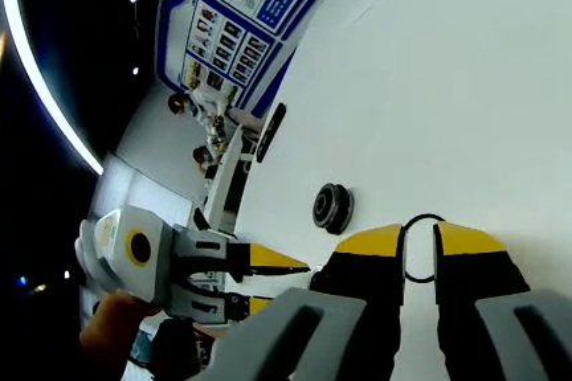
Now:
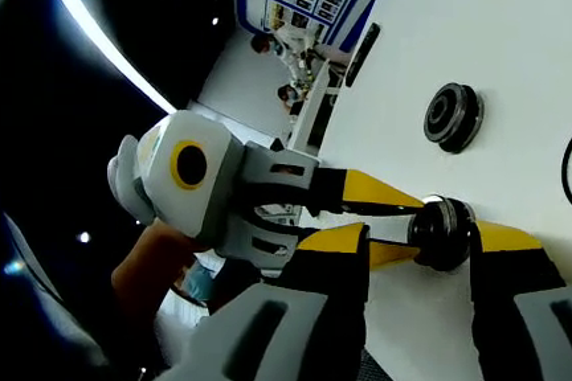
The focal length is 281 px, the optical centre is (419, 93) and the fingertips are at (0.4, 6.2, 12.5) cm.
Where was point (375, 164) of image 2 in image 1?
[276, 237]
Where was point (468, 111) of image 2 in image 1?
[340, 205]
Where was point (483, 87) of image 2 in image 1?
[353, 185]
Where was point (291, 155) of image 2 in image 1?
[209, 234]
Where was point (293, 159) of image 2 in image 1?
[210, 237]
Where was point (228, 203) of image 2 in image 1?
[168, 274]
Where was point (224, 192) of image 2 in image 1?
[164, 266]
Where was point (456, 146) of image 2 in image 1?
[335, 230]
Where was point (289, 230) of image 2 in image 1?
[215, 294]
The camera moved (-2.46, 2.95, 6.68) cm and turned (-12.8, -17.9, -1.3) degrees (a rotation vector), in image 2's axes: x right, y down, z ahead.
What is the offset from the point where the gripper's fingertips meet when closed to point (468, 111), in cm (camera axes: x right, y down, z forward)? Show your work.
Match in image 1: (340, 205)
Lens distortion: too large to triangulate
Depth by eye ≈ 16.6 cm
Right of the camera = (x - centre x) · depth / focal length = (468 - 419) · 16.6 / 281 = 2.9 cm
Down from the camera = (y - centre y) · depth / focal length = (111 - 93) · 16.6 / 281 = 1.1 cm
Offset = (right, down, depth) - fingertips = (2.9, 1.1, 16.6) - (0.4, 6.2, 12.5) = (2.5, -5.1, 4.1) cm
Between the fingers? no
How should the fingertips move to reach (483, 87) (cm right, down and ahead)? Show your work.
Match in image 1: (353, 185)
Lens distortion: too large to triangulate
Depth by eye ≈ 18.4 cm
Right of the camera = (x - centre x) · depth / focal length = (483 - 419) · 18.4 / 281 = 4.2 cm
Down from the camera = (y - centre y) · depth / focal length = (87 - 93) · 18.4 / 281 = -0.4 cm
Offset = (right, down, depth) - fingertips = (4.2, -0.4, 18.4) - (0.4, 6.2, 12.5) = (3.8, -6.6, 5.9) cm
Between the fingers? no
